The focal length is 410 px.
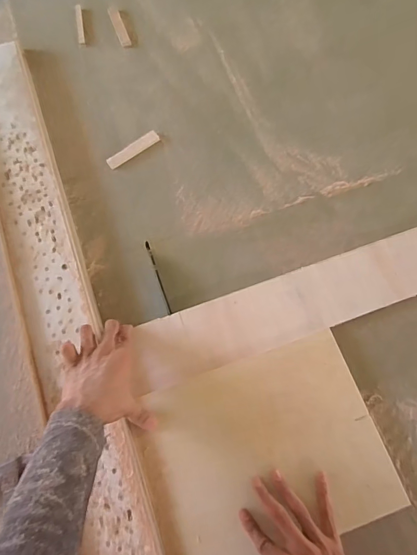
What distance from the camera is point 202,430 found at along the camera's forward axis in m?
0.54

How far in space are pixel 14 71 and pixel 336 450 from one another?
2.705ft

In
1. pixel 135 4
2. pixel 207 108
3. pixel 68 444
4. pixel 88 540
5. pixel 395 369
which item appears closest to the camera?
pixel 68 444

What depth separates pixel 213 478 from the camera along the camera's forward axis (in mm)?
522

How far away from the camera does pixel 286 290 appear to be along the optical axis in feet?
2.02

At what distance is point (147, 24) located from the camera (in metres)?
0.81

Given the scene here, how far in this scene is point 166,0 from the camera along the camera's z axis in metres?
0.82

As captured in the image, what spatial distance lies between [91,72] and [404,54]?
0.58 metres

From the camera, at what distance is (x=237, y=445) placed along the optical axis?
1.744 feet

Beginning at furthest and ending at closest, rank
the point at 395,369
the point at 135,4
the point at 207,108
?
the point at 135,4 → the point at 207,108 → the point at 395,369

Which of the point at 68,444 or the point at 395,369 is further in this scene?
the point at 395,369

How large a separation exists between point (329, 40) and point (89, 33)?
452mm

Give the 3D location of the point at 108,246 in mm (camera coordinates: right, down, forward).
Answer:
(-160, -47, 661)

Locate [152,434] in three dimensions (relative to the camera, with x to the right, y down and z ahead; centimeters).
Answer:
(-7.5, 21.2, 54.1)

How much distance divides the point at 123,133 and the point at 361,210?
16.98 inches

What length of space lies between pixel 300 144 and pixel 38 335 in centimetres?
52.8

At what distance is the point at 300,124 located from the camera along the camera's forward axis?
729 millimetres

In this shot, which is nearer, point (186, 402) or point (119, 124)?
point (186, 402)

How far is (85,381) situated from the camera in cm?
47.8

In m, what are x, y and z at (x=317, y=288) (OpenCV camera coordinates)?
(0.166, 0.018, 0.616)

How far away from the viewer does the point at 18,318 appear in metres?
0.60

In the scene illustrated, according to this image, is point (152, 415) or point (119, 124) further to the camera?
point (119, 124)

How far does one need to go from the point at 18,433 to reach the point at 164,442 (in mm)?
211
